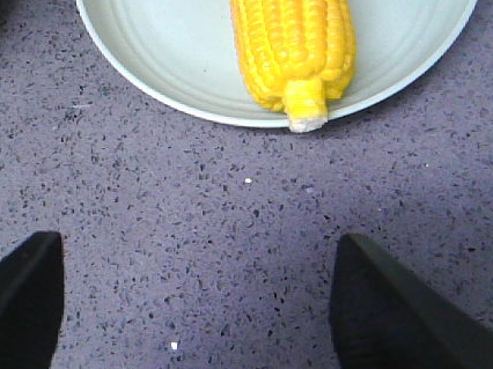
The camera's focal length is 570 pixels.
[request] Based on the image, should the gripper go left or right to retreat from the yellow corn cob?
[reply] left
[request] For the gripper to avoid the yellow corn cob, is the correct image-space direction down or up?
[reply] down
